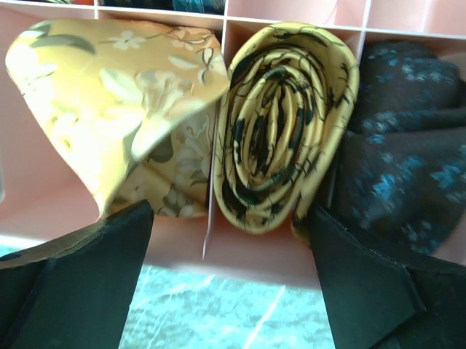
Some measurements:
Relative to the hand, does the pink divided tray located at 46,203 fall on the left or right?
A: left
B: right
A
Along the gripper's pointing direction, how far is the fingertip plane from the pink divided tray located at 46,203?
0.6in
